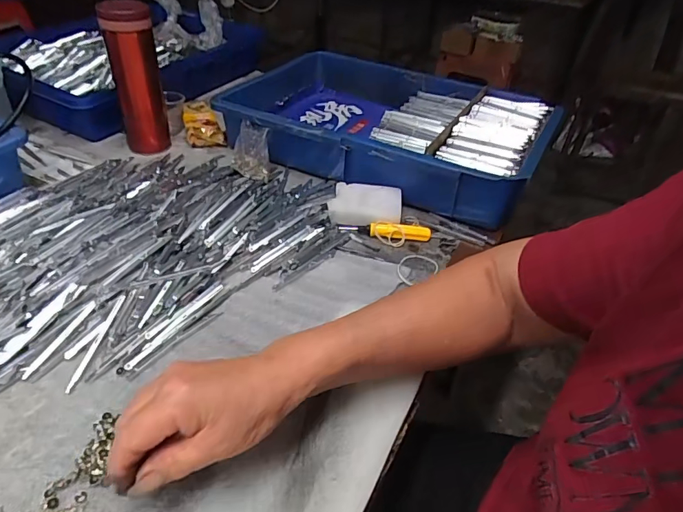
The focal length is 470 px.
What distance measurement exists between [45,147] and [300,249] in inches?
16.06

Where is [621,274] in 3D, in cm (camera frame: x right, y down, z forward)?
(15.3, 1.0, 25.6)

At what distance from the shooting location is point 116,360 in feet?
1.245

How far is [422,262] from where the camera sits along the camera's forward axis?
0.500 metres

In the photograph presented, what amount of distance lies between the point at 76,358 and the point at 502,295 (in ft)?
1.119

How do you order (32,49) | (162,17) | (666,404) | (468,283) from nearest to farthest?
(666,404) → (468,283) → (32,49) → (162,17)

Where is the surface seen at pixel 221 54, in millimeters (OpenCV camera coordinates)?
(-204, -343, 795)

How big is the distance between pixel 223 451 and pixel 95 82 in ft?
1.946

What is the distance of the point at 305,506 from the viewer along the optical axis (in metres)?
0.299

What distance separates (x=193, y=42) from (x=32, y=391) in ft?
1.958

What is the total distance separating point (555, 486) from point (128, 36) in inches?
23.92

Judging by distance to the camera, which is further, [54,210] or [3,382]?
[54,210]

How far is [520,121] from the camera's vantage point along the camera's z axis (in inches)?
24.38

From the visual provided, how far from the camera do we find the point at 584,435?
25.5 centimetres

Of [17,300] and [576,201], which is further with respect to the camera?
[576,201]

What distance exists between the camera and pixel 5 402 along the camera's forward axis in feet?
1.146

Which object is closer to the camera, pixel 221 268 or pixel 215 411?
pixel 215 411

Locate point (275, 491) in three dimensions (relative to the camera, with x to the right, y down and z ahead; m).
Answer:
(-0.043, 0.154, 0.305)

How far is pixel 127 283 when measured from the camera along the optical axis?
1.380 feet

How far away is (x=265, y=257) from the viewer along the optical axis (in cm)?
48.1

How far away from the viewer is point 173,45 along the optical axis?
2.504 ft

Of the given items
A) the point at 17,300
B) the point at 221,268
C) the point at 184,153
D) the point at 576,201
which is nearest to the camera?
the point at 17,300

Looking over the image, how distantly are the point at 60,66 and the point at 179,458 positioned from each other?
2.157ft
